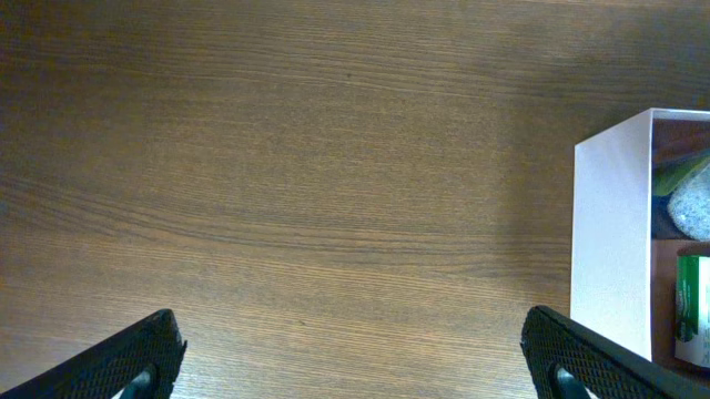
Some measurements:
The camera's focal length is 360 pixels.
What is the separation between the fingertips and the green-and-white Dettol soap box located at [693, 317]? Give it in cm. Tell me briefly. -> Close to 35.0 centimetres.
